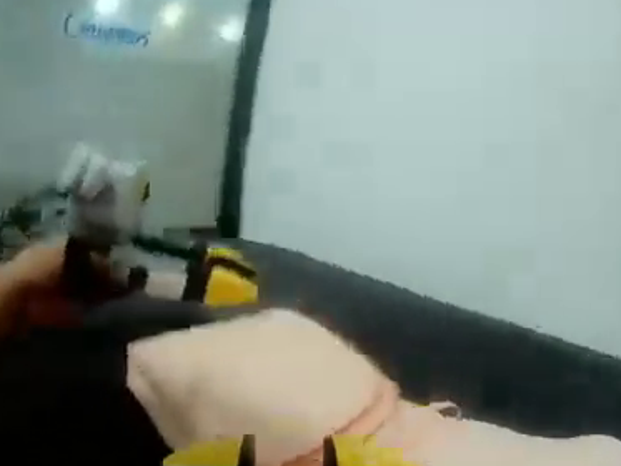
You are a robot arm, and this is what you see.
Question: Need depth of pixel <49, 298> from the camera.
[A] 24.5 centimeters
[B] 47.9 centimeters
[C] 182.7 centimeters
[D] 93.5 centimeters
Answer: A

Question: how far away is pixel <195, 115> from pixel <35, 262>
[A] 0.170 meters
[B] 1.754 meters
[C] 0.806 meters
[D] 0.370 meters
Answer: C

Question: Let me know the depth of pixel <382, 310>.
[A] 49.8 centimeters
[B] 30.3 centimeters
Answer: A

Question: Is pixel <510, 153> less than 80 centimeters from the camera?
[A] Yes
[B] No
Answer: A

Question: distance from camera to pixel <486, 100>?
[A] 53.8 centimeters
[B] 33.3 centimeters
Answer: A

